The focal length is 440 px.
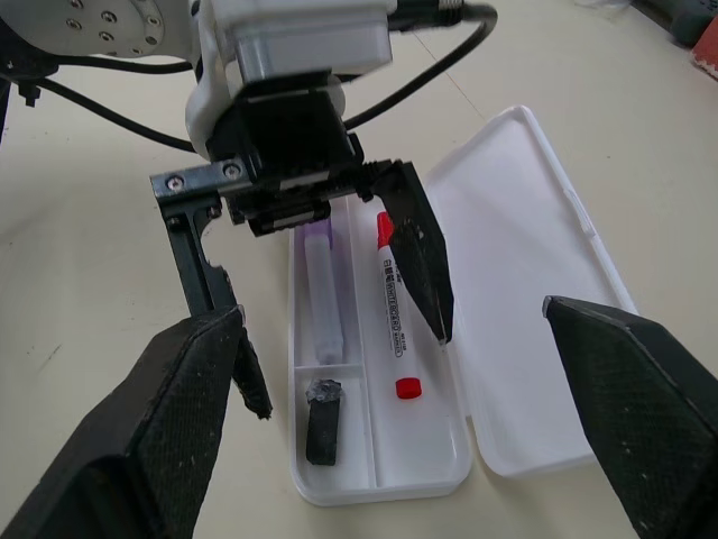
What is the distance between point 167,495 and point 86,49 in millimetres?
216

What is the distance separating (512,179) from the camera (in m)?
0.222

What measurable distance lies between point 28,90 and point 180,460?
256 millimetres

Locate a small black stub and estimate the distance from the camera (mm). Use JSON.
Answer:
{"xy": [322, 428], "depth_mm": 216}

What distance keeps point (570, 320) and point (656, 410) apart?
0.029 metres

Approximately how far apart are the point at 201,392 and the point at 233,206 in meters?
0.113

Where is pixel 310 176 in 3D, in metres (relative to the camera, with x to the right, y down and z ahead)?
(-0.016, -0.034, 0.157)

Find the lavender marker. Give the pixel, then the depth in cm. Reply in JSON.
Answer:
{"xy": [322, 294], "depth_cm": 25.5}

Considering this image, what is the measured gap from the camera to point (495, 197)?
228 millimetres

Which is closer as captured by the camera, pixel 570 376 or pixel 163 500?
pixel 163 500

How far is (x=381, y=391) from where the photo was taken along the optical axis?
0.242m

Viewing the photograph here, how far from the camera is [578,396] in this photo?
91 millimetres

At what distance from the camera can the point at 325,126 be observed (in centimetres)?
15.4

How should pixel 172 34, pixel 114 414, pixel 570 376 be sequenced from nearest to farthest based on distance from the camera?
pixel 114 414, pixel 570 376, pixel 172 34

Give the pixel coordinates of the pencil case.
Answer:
[527, 292]

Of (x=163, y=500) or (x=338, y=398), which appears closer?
(x=163, y=500)

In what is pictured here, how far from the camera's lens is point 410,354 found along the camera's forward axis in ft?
0.827

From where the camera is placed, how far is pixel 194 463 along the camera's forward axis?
0.236ft

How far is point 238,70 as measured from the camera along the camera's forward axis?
0.374ft

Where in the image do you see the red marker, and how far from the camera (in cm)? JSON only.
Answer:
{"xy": [390, 304], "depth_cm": 26.7}

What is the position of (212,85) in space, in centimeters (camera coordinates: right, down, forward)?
(-4.7, -6.3, 14.6)
